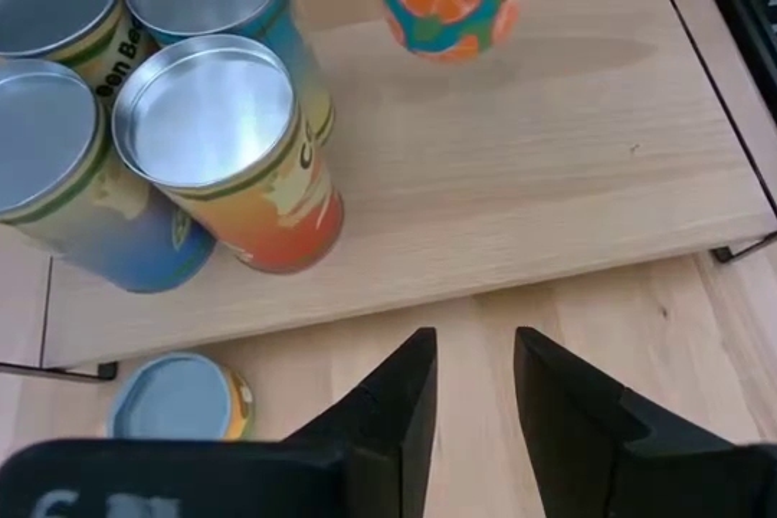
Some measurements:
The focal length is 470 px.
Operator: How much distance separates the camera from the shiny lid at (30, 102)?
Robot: 0.175 meters
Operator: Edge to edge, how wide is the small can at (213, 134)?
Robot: 0.060 meters
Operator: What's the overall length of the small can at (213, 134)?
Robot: 0.109 meters
